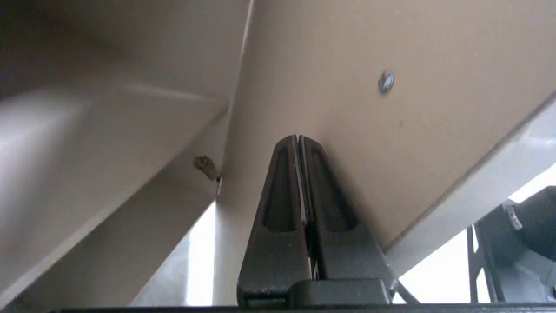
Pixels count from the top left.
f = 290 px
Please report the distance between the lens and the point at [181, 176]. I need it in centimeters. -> 62 centimeters or so.
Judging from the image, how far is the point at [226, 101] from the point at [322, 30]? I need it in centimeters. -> Roughly 35 centimeters in a straight line.
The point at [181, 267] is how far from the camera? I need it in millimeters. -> 698 millimeters or so.
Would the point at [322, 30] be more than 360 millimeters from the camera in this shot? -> No
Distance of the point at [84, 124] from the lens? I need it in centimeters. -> Somewhere near 31 centimeters.
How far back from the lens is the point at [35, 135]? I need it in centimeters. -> I'd estimate 28 centimeters.
